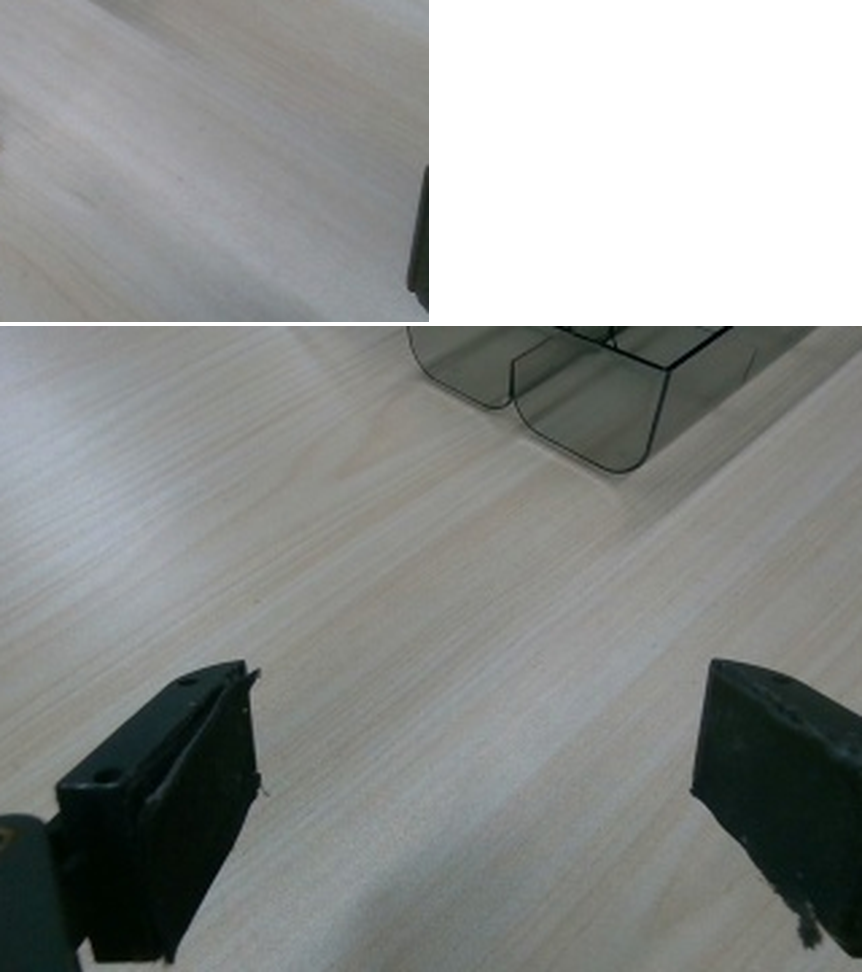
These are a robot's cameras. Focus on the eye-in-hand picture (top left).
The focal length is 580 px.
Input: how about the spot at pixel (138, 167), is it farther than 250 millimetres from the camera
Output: no
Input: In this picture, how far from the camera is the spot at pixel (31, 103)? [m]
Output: Approximately 0.155 metres.
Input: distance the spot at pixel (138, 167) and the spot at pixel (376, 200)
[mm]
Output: About 61 millimetres.
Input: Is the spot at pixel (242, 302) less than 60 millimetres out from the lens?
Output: no
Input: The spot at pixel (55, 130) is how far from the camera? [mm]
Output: Maybe 153 millimetres.
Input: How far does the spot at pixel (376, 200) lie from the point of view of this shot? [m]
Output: Close to 0.153 metres.
